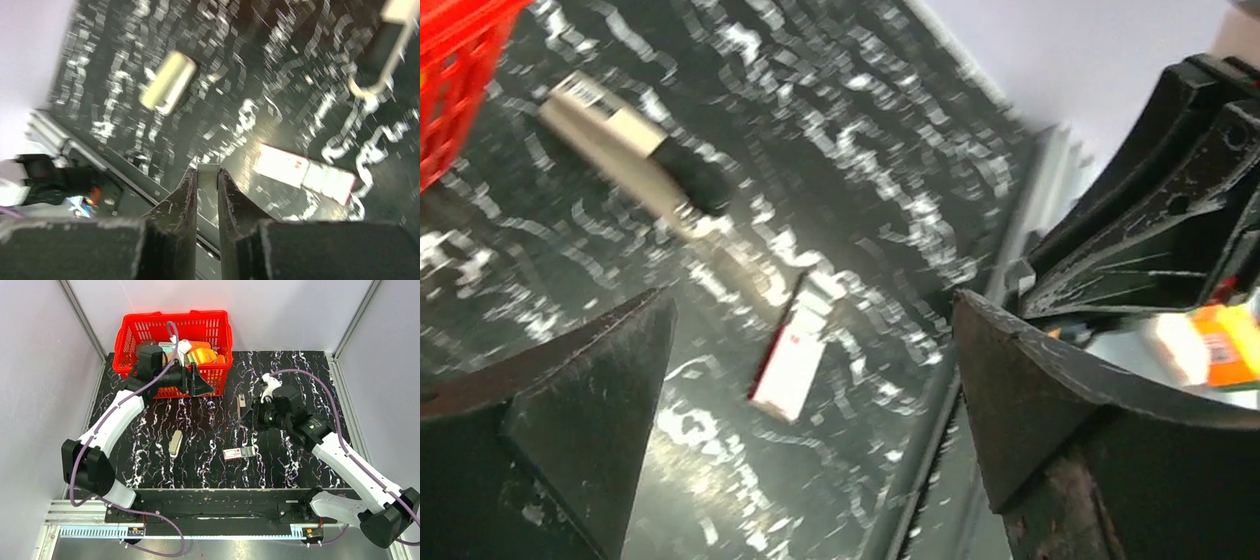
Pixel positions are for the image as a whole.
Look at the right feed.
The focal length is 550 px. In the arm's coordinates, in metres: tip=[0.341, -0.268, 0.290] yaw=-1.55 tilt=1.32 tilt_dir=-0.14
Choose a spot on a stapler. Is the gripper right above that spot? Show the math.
Stapler: at (630, 152)
Going straight down, the gripper lands at: (592, 392)
Error right in the image ≈ -0.009 m (measured parallel to the ground, though from here the point appears right of the landing spot)
Error up in the image ≈ 0.159 m
Image right, in the arm's axes = (cos(yaw), sin(yaw)) = (cos(-1.55), sin(-1.55)) = (0.021, -1.000)
Image up, in the arm's axes = (-sin(yaw), cos(yaw)) = (1.000, 0.021)
Move = error right · image right + error up · image up = -0.009 · (0.021, -1.000) + 0.159 · (1.000, 0.021) = (0.159, 0.012) m
New position = tip + move = (0.341, -0.268) + (0.159, 0.012) = (0.500, -0.256) m
Length of the move = √(0.159² + 0.012²) = 0.159 m
Lined up (within 0.02 m)? 0.159 ≥ 0.02, so no
